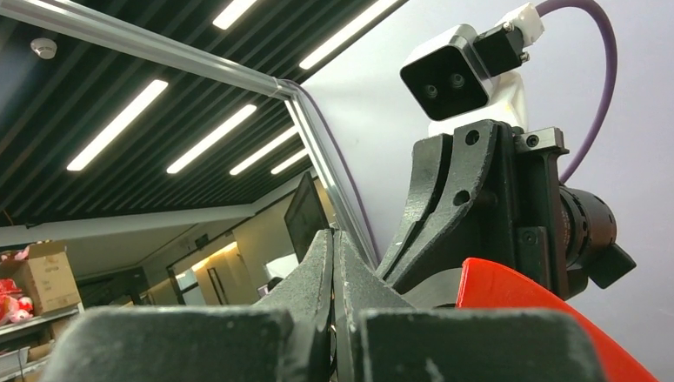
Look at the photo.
Kindly provide the distance between point (412, 197) and point (285, 82). (in cm)
~74 cm.
Kindly provide the distance between point (190, 124) and point (265, 367). (in cm)
~346 cm.
Kindly provide the distance between point (471, 239) and point (277, 232). (in cm)
~498 cm.
